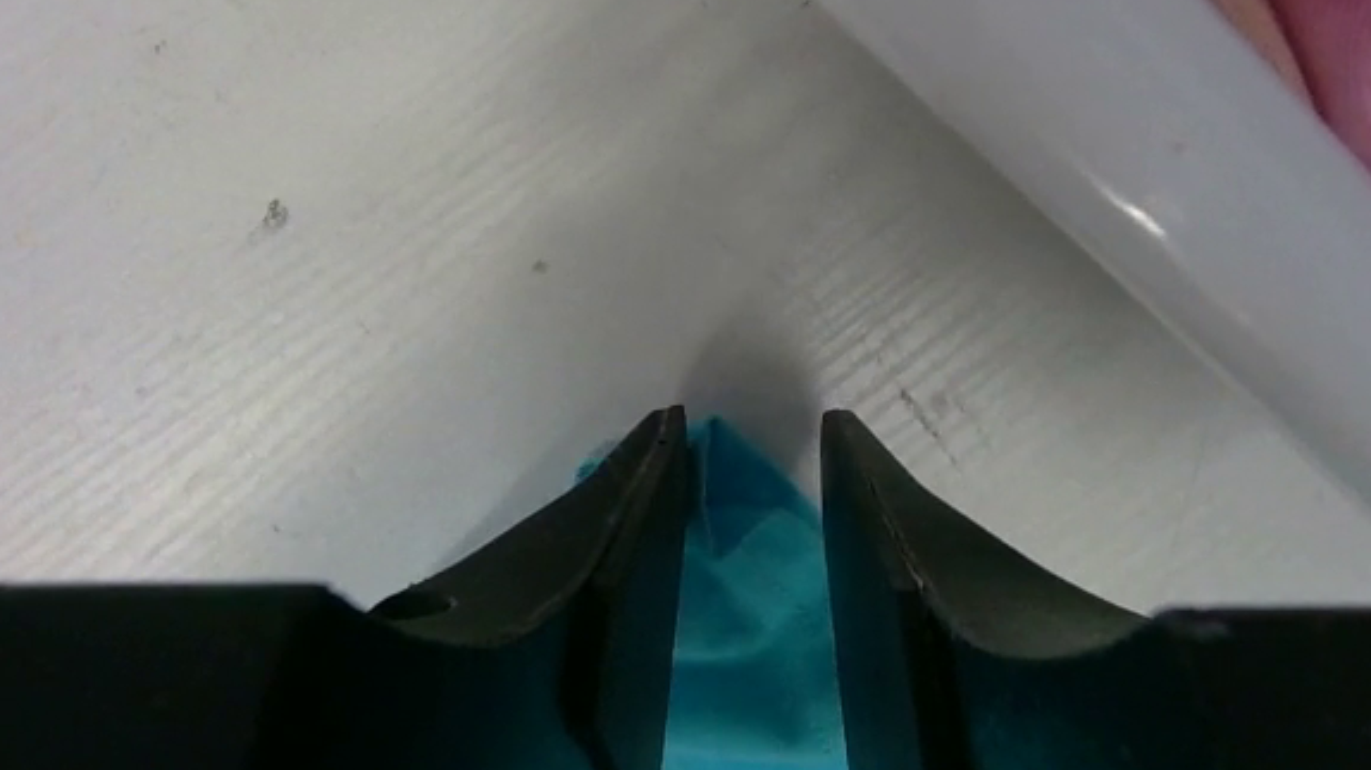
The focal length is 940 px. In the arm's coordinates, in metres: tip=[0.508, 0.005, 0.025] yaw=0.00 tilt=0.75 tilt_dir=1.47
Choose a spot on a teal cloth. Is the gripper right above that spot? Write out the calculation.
Teal cloth: pixel (754, 768)
Where the gripper would land: (747, 418)
Gap right in the picture ≈ 0.001 m
Gap up in the picture ≈ -0.067 m
Picture right, in the arm's axes = (cos(yaw), sin(yaw)) = (cos(0.00), sin(0.00)) = (1.000, 0.000)
Picture up, in the arm's axes = (-sin(yaw), cos(yaw)) = (0.000, 1.000)
Move = gap right × picture right + gap up × picture up = 0.001 × (1.000, 0.000) + (-0.067) × (0.000, 1.000) = (0.001, -0.067) m
Target = tip + move = (0.508, 0.005) + (0.001, -0.067) = (0.509, -0.062) m
Length of the move = √(0.001² + (-0.067)²) = 0.067 m
Lined up (within 0.02 m)? 0.067 ≥ 0.02, so no
